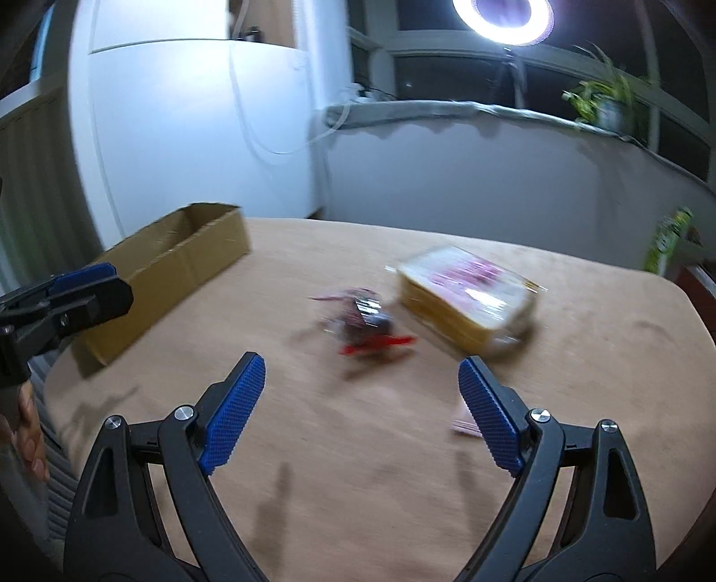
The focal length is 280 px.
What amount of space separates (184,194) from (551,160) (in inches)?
32.71

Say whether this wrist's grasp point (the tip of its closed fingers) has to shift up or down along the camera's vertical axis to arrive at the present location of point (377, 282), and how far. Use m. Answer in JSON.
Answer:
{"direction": "up", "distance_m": 0.038}

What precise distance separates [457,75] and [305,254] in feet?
4.477

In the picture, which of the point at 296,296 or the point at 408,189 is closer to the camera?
the point at 296,296

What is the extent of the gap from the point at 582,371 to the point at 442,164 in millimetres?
637

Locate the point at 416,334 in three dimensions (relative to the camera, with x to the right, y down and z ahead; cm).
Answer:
(4.5, 4.0, 21.0)

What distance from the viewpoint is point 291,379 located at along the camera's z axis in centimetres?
18.1

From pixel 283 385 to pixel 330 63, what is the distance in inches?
37.49

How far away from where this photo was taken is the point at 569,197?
551mm

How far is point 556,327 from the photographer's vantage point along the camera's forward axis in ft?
0.639

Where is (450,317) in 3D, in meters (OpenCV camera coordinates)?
(0.066, 0.025, 0.191)

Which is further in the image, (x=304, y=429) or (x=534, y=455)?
(x=304, y=429)

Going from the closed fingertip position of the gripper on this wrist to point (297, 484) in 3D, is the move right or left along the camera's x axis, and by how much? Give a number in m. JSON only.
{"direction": "left", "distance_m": 0.035}

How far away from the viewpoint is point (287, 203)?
0.706 m

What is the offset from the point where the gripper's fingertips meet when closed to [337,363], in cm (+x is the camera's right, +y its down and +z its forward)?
(-1.7, 2.1, 6.3)

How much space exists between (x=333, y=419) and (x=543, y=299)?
0.220 metres

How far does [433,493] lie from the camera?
0.357 feet

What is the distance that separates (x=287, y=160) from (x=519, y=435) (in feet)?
2.433

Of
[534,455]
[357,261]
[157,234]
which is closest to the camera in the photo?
[534,455]

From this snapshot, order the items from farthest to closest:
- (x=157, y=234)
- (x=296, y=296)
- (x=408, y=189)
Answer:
(x=408, y=189)
(x=157, y=234)
(x=296, y=296)

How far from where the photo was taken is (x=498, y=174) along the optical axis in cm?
61.3

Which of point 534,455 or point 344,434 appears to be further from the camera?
point 344,434

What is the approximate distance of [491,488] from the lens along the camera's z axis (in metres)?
0.104

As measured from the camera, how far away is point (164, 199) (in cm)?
36.6

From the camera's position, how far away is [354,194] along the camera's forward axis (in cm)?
80.6

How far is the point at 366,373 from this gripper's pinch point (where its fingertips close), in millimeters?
60

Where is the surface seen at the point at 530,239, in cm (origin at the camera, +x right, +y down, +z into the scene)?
(48.1, -12.2, 65.8)
